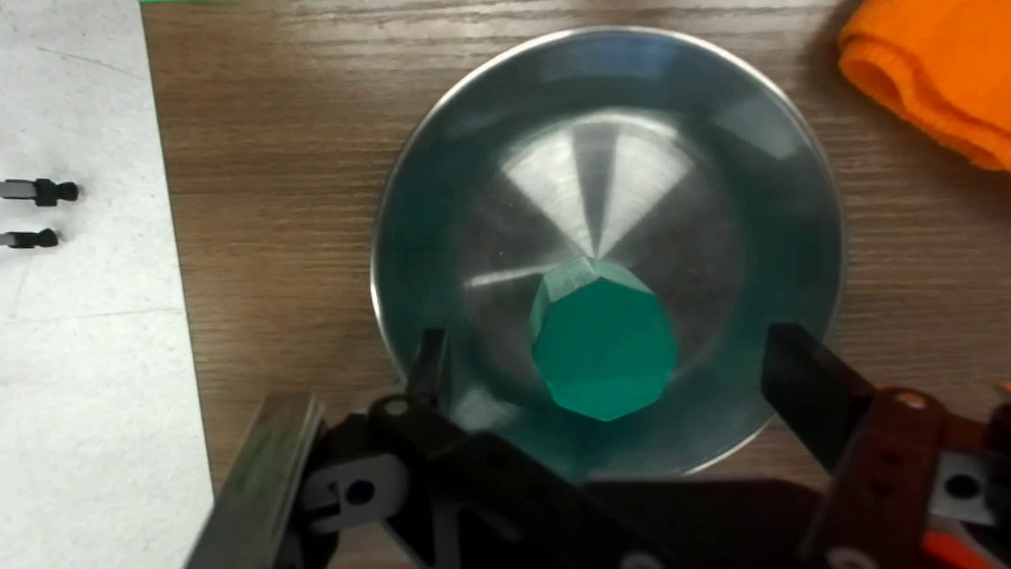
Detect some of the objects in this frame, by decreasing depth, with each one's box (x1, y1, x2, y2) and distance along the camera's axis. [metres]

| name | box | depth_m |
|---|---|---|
| metal bowl | [371, 27, 845, 480] | 0.180 |
| orange cloth | [840, 0, 1011, 171] | 0.158 |
| green octagonal block | [530, 258, 678, 421] | 0.145 |

